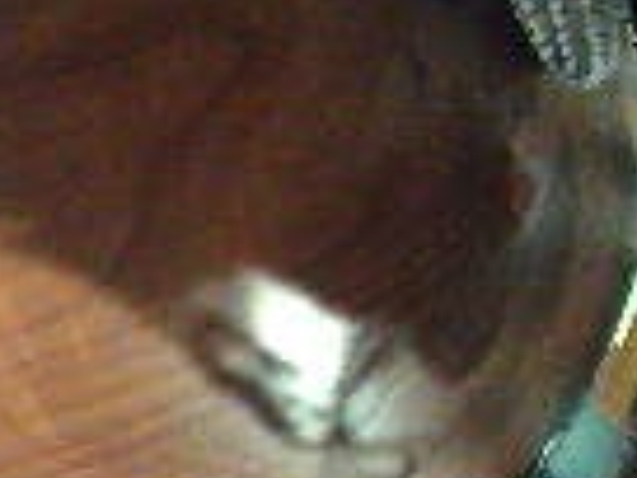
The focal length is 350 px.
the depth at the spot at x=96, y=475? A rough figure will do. Approximately 5 centimeters.
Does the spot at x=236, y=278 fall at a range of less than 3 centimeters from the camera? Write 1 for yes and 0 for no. 0
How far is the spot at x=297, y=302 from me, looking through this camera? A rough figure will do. It's about 7 centimeters away.
